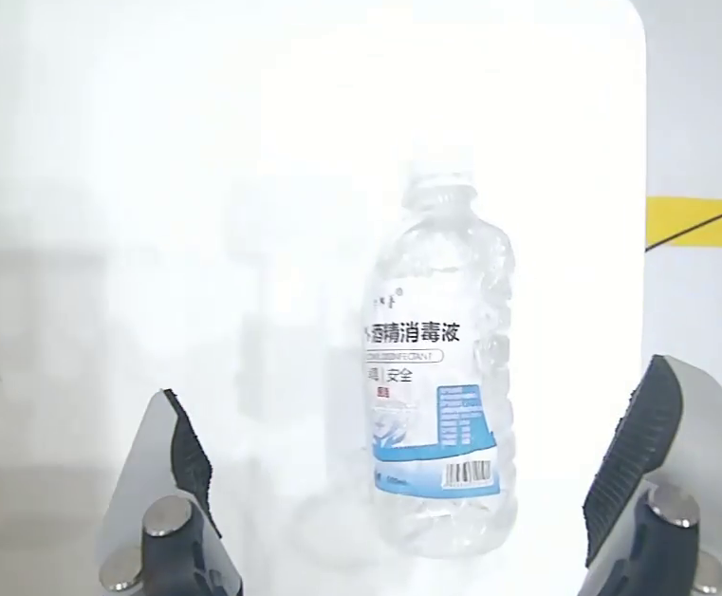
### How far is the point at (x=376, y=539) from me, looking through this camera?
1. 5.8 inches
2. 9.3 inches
2

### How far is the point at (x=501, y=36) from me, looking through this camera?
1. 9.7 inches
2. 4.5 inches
1

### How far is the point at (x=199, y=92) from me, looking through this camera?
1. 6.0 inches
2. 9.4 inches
2

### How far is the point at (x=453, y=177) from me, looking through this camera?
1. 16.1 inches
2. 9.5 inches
2

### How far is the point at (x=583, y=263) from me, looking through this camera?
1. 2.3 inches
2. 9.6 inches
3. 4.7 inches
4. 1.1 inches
2

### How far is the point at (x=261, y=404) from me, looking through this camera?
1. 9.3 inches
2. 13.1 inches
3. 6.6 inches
1

